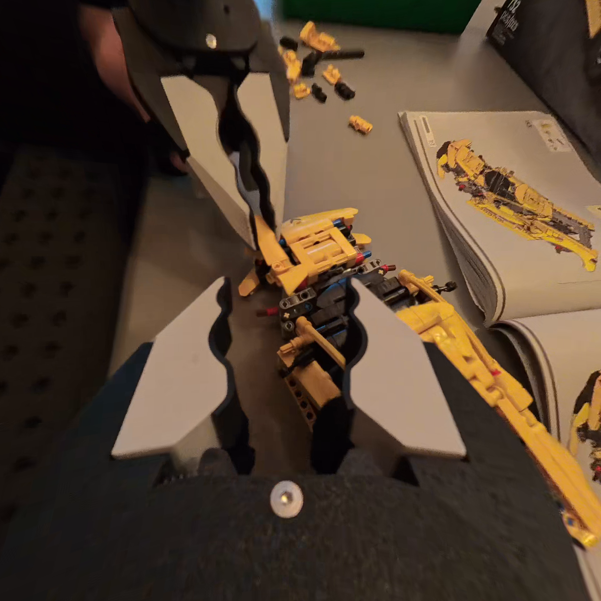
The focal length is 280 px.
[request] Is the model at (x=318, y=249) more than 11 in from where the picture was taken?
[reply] no
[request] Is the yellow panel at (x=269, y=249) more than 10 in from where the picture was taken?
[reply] no
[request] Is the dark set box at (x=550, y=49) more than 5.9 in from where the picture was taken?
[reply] yes
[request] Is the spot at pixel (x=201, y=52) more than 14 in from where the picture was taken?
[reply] no
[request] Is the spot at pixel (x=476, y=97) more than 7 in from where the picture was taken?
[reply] yes
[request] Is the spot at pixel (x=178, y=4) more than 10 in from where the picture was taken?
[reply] no
